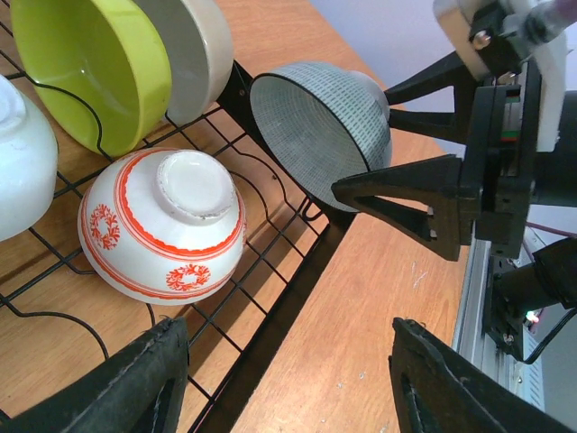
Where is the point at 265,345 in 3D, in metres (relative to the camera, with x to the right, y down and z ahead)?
(-0.013, 0.084, 0.227)

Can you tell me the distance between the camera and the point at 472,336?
0.449 m

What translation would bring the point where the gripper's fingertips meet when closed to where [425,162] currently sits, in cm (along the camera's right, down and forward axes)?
(6.8, -5.9, 7.7)

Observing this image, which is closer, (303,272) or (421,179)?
(421,179)

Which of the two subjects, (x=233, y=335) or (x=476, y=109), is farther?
(x=233, y=335)

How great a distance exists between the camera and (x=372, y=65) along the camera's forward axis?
0.743 meters

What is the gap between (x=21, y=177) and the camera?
0.173 meters

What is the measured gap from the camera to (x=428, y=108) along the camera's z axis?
2.408 ft

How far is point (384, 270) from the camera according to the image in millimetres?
414

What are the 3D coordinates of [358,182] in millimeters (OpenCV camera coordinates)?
(41, -18, 199)

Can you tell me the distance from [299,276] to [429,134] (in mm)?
148

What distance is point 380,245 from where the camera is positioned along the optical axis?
43.2 cm

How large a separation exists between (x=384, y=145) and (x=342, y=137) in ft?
0.191

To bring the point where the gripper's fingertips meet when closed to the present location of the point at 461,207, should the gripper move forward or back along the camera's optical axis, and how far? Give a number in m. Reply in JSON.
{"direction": "forward", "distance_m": 0.063}

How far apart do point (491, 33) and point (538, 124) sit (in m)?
0.052

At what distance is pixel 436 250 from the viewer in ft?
0.658

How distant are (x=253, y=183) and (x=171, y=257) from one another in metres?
0.166

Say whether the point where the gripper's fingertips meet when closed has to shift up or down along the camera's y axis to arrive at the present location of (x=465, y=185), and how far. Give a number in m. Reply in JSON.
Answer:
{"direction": "up", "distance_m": 0.046}

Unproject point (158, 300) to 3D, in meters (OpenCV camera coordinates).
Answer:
(-0.080, 0.055, 0.221)

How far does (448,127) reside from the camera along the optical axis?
0.758 feet

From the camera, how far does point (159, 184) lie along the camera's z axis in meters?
0.199

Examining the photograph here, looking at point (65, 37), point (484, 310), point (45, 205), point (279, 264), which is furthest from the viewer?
point (484, 310)

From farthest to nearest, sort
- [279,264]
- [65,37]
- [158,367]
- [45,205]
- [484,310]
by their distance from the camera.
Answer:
1. [484,310]
2. [279,264]
3. [65,37]
4. [45,205]
5. [158,367]

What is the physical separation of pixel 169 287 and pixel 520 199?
18.9cm

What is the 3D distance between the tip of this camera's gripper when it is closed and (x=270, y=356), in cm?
12.1

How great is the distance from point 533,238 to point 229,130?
0.710m
